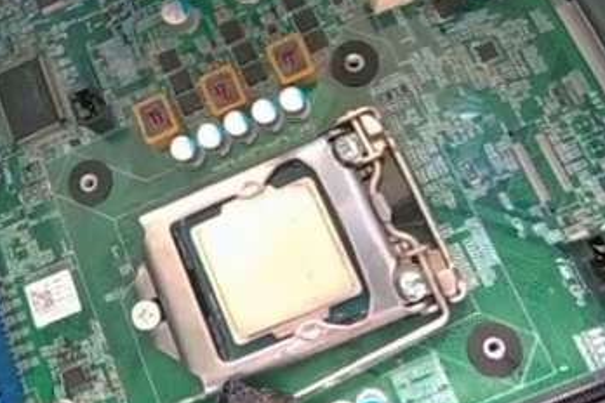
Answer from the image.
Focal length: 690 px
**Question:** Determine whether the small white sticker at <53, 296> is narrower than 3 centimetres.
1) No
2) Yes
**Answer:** 2)

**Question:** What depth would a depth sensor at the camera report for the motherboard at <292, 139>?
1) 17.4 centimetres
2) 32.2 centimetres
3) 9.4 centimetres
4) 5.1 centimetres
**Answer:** 1)

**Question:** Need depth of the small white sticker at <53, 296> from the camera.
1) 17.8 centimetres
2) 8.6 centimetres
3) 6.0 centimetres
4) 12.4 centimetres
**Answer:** 1)

